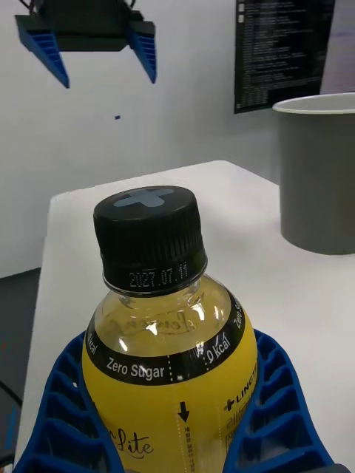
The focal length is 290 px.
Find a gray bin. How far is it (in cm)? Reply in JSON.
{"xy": [317, 166], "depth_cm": 41.4}
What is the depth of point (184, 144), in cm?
182.4
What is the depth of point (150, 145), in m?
1.751
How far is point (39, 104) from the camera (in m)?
1.456
